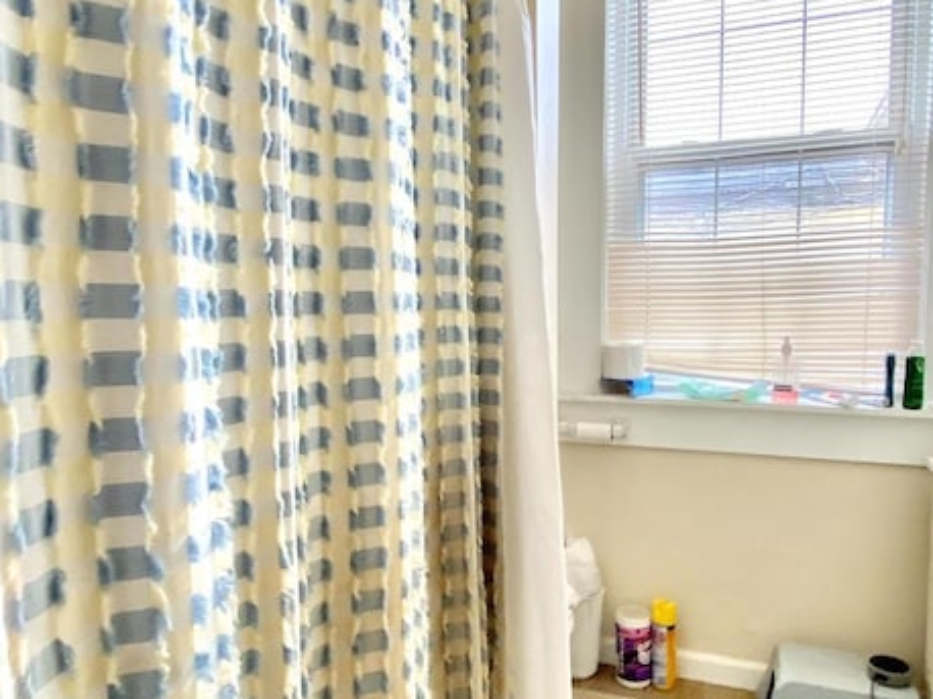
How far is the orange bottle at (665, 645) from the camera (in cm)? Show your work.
Edge pixels: (664, 598), (664, 692)
Physical size ≈ 27.3 cm
Size in the image = 692 - 598 = 94 px
Focal length ≈ 710 px
Depth = focal length · physical size / size in the image = 710 · 27.3 / 94 = 206.2 cm
